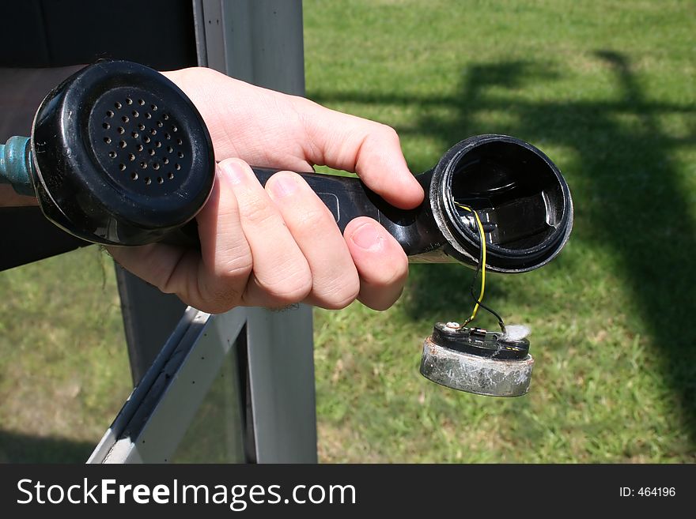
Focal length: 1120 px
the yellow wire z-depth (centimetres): 49
